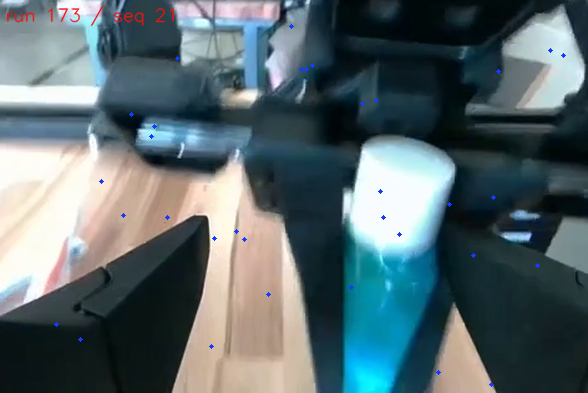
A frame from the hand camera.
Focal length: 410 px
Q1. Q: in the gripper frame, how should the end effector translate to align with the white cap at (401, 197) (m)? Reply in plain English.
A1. Before approaching the white cap at (401, 197), the arm must first move 0.017 metres to the right and 0.017 metres up.

